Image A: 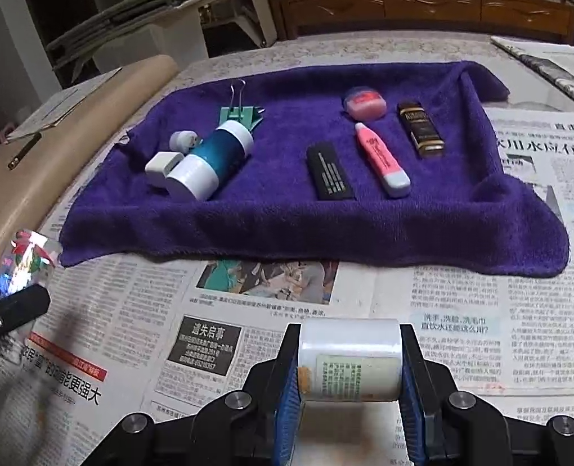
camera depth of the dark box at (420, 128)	0.252m
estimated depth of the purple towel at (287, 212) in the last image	0.190m
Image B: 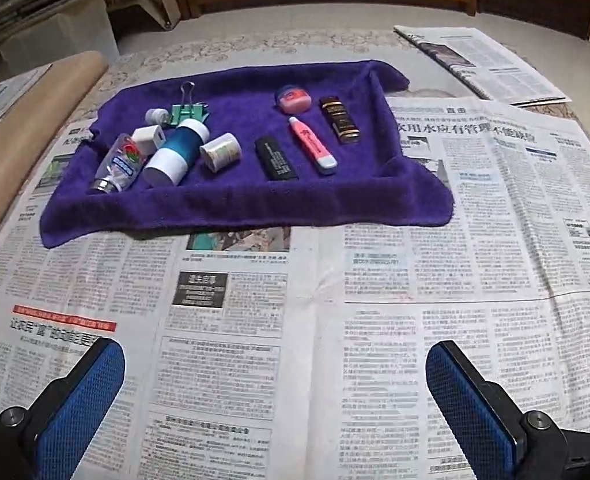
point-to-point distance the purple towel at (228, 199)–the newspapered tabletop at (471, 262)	0.203m
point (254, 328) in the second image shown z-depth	0.246m
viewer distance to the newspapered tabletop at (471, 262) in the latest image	0.264m
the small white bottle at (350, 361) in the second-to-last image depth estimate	0.094m
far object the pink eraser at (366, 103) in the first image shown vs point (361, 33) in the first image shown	point (361, 33) in the first image shown
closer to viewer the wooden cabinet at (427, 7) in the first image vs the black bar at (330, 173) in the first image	the black bar
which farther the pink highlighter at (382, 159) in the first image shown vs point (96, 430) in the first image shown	the pink highlighter at (382, 159) in the first image shown
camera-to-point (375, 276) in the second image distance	0.264m
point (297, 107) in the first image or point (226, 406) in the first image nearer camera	point (226, 406) in the first image
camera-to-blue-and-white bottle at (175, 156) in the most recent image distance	0.311m
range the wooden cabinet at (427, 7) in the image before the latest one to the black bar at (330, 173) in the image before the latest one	1.945m
